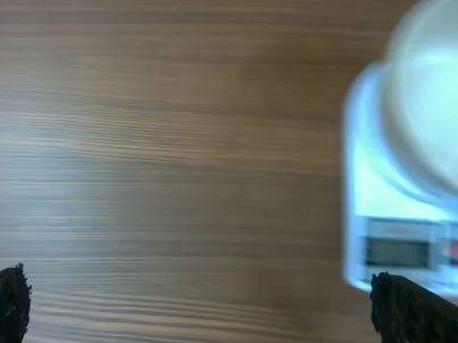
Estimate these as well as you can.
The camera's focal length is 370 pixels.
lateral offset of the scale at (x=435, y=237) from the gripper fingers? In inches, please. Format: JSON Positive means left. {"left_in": -7.6}
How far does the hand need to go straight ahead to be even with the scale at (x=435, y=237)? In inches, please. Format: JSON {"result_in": 7.2}
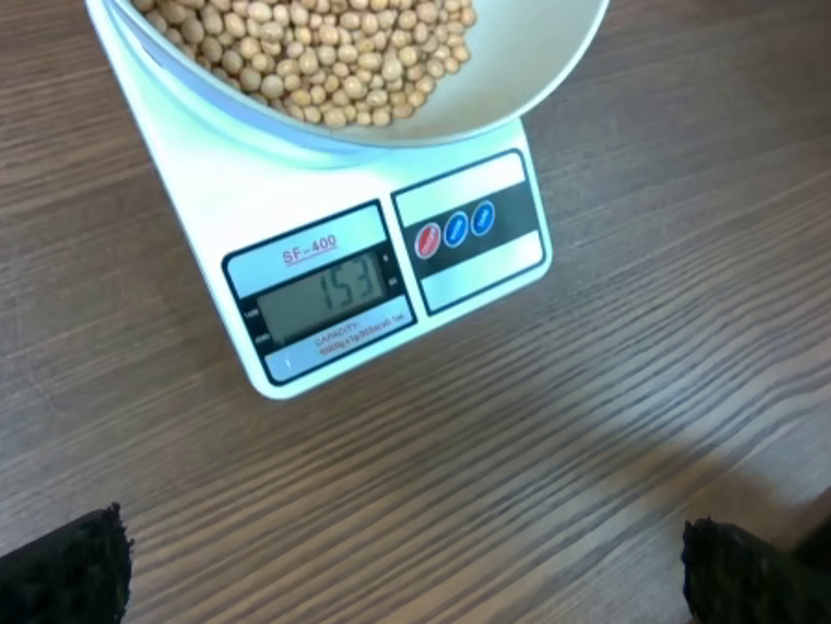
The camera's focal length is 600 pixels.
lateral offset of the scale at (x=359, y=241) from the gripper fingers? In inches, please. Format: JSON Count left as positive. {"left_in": 1.0}
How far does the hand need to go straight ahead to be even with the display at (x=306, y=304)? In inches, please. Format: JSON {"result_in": 5.8}
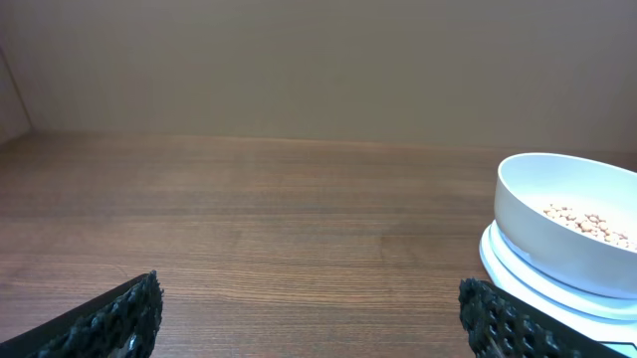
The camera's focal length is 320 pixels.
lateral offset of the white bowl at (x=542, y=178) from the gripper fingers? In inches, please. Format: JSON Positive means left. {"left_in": -9.9}
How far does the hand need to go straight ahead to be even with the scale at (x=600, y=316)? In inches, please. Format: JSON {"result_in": 4.6}
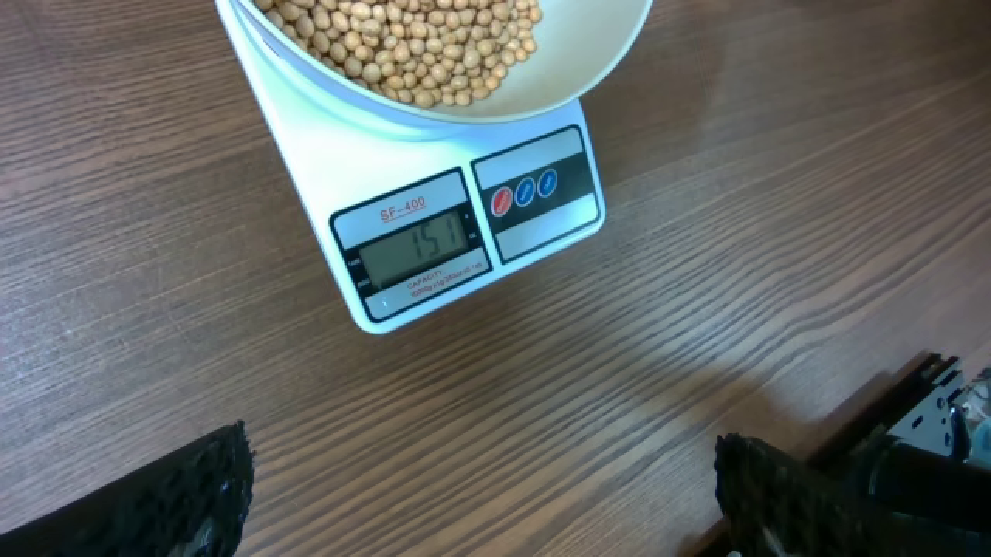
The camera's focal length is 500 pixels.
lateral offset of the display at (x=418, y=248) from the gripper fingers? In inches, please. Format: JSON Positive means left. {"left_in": 1.5}
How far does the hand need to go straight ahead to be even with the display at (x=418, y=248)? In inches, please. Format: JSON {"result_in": 6.1}
